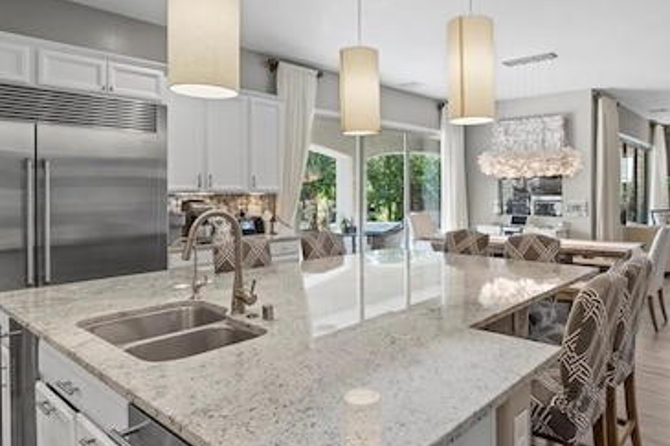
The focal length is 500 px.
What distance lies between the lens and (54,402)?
5.69 feet

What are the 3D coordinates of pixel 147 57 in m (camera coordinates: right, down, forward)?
(-1.53, -1.40, 4.38)

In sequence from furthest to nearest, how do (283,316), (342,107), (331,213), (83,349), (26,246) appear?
(331,213), (26,246), (342,107), (283,316), (83,349)

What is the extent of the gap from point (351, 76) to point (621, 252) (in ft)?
10.7

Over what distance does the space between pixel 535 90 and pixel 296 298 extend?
5841 mm

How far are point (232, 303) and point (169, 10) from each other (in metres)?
1.04

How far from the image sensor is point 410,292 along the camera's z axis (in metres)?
2.23

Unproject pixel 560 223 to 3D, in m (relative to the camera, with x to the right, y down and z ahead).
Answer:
(3.28, 0.00, 6.80)

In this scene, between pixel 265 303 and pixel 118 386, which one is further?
pixel 265 303

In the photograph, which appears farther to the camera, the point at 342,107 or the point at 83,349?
the point at 342,107

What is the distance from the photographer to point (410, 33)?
430 centimetres

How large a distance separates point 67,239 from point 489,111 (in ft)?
9.38

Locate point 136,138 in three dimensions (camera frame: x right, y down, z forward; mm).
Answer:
(-1400, -633, 3860)

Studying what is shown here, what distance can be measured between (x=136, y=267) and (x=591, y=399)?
321cm

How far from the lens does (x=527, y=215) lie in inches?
280

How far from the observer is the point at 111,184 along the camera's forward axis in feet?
12.3

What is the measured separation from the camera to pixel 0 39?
10.9 ft

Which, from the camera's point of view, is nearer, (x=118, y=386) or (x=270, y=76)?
(x=118, y=386)

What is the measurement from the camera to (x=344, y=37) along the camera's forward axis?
4.44m

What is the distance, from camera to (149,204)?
391cm

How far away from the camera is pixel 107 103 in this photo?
3737 mm

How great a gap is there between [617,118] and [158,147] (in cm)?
631

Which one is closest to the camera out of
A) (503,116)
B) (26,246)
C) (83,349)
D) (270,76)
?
(83,349)
